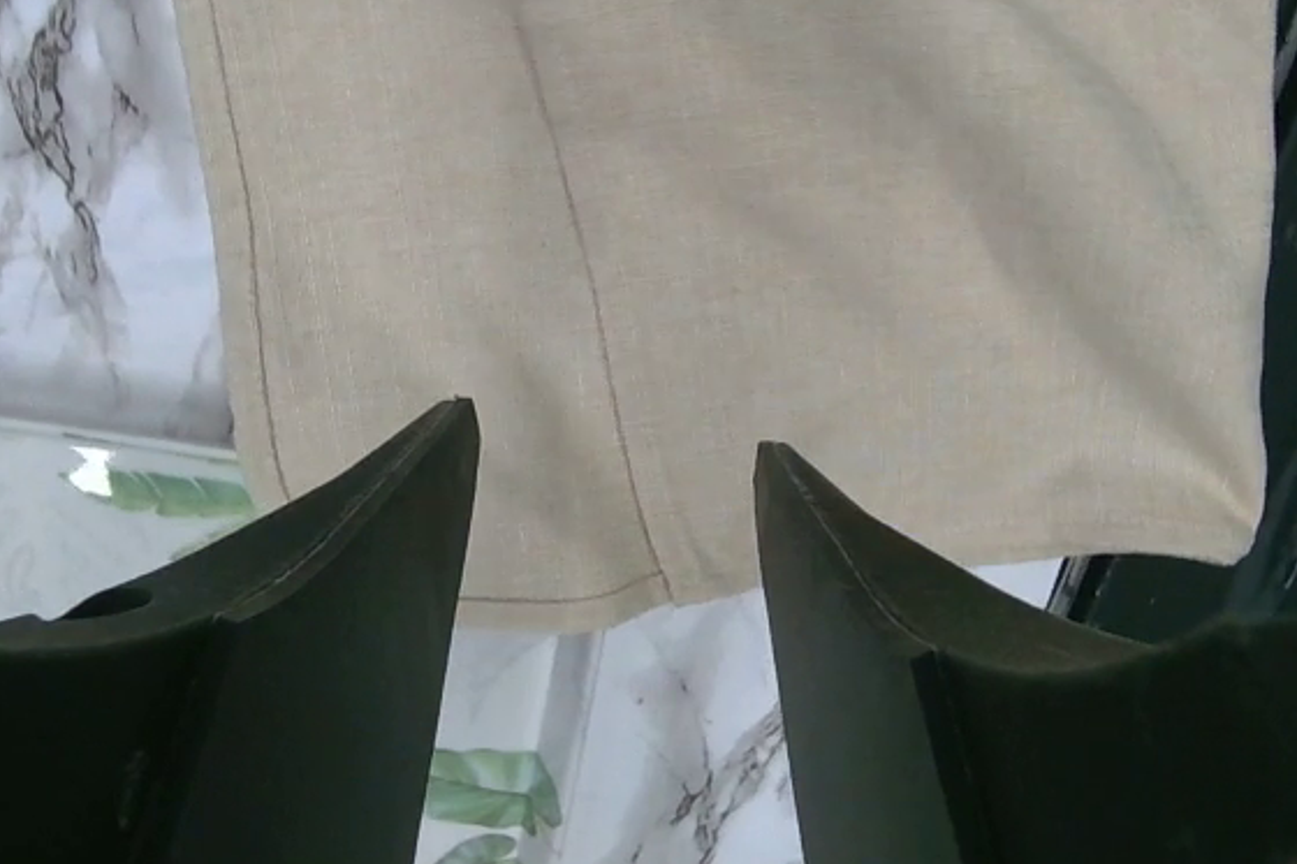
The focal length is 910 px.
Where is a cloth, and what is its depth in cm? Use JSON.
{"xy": [682, 123], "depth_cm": 23.7}
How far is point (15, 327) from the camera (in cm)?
23.7
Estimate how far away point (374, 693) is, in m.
0.101
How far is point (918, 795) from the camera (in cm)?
6.1
